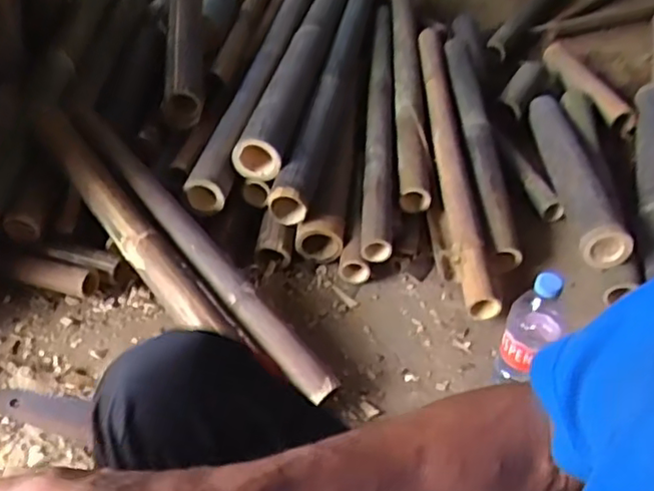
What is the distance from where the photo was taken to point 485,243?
0.983m

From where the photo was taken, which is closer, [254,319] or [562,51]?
[254,319]

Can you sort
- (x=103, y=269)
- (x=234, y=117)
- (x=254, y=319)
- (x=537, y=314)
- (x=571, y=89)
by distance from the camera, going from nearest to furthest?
1. (x=537, y=314)
2. (x=254, y=319)
3. (x=103, y=269)
4. (x=234, y=117)
5. (x=571, y=89)

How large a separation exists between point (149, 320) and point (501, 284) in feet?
1.802

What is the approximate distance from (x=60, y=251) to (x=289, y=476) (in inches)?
30.26

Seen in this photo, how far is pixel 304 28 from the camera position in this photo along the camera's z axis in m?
1.189

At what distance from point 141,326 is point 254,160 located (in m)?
0.308

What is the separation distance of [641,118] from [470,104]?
1.107ft

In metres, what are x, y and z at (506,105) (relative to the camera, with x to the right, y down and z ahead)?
(0.353, -0.275, 1.267)

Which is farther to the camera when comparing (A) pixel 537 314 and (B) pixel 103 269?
(B) pixel 103 269

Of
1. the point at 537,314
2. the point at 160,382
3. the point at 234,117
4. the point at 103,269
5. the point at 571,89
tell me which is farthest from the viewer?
the point at 571,89

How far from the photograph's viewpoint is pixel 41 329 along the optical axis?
0.947 m

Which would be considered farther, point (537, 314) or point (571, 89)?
point (571, 89)

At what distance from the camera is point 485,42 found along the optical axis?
1.396 m

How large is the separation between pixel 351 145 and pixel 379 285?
0.429m

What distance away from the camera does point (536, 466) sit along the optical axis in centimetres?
39.9

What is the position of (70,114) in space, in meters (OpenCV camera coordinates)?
(-0.399, -0.203, 0.999)

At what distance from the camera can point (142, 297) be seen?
0.985 m

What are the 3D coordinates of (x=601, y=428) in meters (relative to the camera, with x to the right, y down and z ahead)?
(0.152, 0.101, 0.357)

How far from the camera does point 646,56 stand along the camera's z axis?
4.632ft

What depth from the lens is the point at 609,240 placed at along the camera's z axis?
0.926m

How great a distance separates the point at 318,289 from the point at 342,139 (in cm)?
42.3

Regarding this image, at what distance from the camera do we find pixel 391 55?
4.235ft
